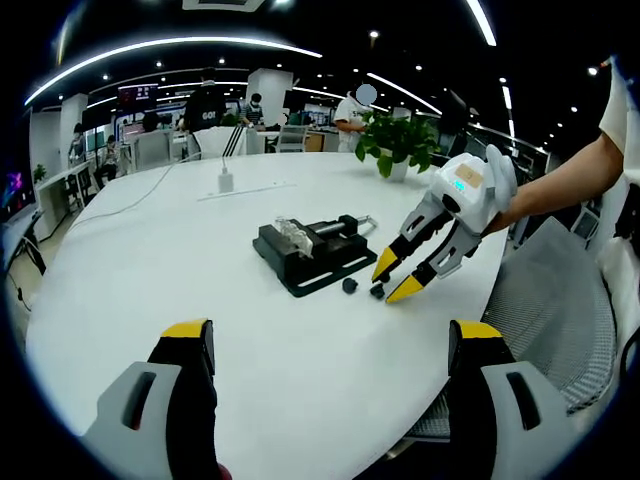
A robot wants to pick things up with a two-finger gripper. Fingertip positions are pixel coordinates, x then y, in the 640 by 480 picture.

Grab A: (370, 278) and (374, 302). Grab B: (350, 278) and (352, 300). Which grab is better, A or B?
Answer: B

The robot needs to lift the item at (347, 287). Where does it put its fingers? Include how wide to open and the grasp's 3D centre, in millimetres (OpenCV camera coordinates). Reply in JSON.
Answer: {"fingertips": [[348, 275], [354, 303]], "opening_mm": 49, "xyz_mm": [28, 69, 256]}

